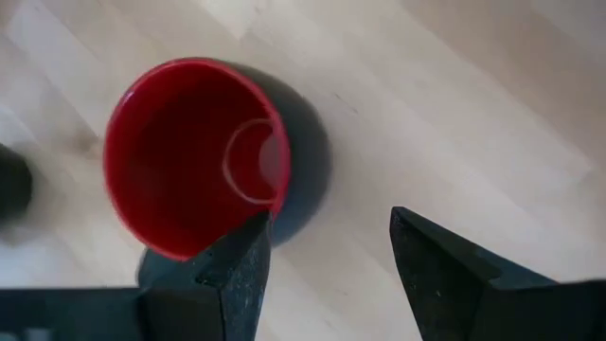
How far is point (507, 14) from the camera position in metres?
0.195

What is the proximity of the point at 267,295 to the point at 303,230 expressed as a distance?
0.058 metres

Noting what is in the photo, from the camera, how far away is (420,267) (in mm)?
84

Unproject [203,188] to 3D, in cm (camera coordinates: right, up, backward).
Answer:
(-6.6, -1.2, -20.5)

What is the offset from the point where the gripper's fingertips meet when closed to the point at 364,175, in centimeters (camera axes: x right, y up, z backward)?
(3.2, 1.5, -10.7)

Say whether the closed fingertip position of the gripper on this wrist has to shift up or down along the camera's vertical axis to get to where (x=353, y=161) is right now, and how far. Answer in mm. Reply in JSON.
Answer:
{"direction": "up", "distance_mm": 25}

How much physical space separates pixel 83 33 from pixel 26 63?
6.7 cm

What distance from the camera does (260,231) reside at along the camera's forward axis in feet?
0.277

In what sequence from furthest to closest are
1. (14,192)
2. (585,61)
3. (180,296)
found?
(14,192) → (585,61) → (180,296)

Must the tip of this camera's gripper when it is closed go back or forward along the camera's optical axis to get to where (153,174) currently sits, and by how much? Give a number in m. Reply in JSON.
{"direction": "forward", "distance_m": 0.058}

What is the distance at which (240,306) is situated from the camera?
68 millimetres

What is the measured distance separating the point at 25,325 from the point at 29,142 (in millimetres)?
331

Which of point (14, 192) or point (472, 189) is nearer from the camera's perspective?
point (472, 189)

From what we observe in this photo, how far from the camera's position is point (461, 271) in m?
0.067

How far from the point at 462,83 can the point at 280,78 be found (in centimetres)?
12.5

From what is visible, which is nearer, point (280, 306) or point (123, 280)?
point (280, 306)

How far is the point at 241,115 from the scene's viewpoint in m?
0.220

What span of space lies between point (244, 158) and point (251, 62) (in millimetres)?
73

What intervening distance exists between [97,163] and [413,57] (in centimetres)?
26.9

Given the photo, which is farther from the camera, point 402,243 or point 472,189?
point 472,189

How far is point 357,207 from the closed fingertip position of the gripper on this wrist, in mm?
112

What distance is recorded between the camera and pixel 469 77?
20.0 centimetres

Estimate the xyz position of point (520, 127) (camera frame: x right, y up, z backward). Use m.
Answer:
(0.138, 0.028, -0.194)

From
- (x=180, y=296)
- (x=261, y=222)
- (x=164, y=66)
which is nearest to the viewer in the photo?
(x=180, y=296)

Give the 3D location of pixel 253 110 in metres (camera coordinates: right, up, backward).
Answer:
(-0.035, 0.043, -0.219)

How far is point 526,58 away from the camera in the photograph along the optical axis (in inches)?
7.60

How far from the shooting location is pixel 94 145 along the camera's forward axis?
0.265 metres
